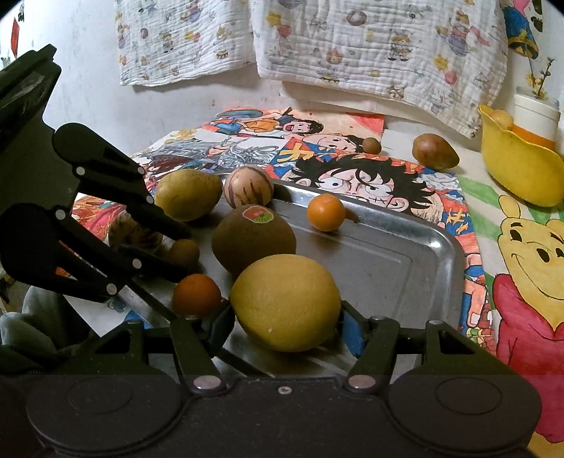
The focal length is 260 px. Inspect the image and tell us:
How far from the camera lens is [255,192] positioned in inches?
9.87

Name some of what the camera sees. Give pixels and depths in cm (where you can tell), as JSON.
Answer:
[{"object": "striped pepino", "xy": [248, 185], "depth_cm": 24.7}, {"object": "yellow bowl", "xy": [518, 169]}, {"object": "metal tray", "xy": [405, 260], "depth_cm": 20.7}, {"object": "green-yellow mango", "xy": [186, 194], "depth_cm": 23.6}, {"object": "printed cloth", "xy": [317, 46], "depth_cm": 37.9}, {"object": "brown pear-like fruit", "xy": [435, 151], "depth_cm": 31.1}]

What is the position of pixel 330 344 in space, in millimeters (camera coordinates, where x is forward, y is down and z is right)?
(159, 65, 29)

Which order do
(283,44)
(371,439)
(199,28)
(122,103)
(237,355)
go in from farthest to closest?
(122,103), (199,28), (283,44), (237,355), (371,439)

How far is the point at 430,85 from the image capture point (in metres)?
0.345

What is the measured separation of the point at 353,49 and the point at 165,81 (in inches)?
19.64

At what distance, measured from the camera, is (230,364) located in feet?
0.456

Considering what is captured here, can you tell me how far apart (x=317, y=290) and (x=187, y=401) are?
8.4 centimetres

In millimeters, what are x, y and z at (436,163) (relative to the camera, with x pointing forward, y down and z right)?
(320, -113, 216)

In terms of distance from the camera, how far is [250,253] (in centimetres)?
17.4

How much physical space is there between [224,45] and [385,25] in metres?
0.324

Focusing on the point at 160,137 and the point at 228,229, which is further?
the point at 160,137

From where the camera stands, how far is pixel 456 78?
1.019 ft

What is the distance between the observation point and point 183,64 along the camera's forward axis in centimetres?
51.8

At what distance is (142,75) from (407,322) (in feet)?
2.783

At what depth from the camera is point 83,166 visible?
0.142 m

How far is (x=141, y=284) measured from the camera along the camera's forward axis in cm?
20.5

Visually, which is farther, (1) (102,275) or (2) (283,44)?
(2) (283,44)
